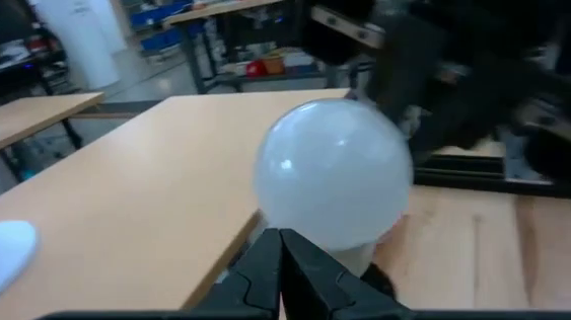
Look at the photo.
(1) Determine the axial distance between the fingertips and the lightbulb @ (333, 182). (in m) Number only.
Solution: 0.027
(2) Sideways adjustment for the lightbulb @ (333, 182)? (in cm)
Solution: right 2.3
